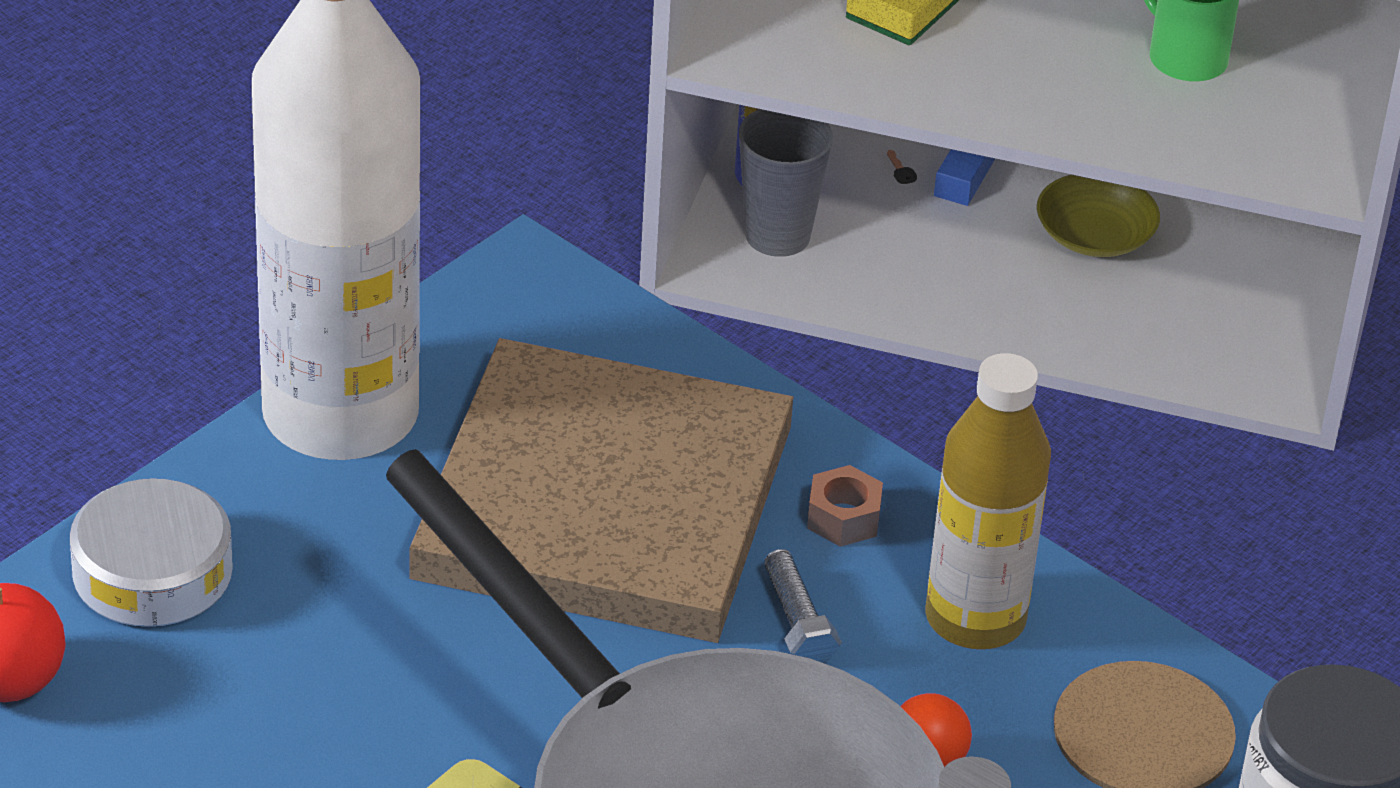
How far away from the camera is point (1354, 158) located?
11.001 ft

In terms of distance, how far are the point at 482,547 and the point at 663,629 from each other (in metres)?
0.178

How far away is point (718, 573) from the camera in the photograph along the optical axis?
218.5cm

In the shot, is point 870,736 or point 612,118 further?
point 612,118

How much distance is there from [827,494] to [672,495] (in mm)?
89

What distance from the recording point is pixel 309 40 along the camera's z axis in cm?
210.6

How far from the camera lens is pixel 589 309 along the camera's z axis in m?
2.375

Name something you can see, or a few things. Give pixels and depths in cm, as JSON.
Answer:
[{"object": "bottle", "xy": [990, 510], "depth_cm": 211.8}, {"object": "nut", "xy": [844, 492], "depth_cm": 226.0}]

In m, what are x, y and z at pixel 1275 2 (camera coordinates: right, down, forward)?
(0.493, -0.335, 3.506)

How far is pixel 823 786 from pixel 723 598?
149 millimetres

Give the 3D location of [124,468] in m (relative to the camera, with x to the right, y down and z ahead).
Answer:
(-0.474, 0.061, 3.369)

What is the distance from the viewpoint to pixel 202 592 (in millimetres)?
2164

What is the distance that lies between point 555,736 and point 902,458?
39.5 centimetres

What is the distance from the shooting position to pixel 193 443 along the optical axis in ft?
7.467

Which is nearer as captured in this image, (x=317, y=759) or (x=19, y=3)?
(x=317, y=759)

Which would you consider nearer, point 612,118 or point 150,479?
point 150,479

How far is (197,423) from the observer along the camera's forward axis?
134.38 inches

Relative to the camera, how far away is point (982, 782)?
1696 millimetres
